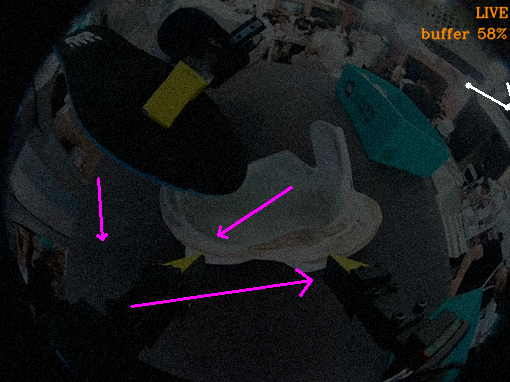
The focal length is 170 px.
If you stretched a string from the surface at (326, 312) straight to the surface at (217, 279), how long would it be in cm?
16 centimeters

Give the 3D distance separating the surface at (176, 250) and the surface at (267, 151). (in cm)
23 centimeters

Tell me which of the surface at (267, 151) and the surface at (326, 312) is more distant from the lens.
the surface at (267, 151)

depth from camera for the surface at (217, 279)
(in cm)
19 centimeters

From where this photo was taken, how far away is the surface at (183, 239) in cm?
13 centimeters

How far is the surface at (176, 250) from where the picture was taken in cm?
20 centimeters

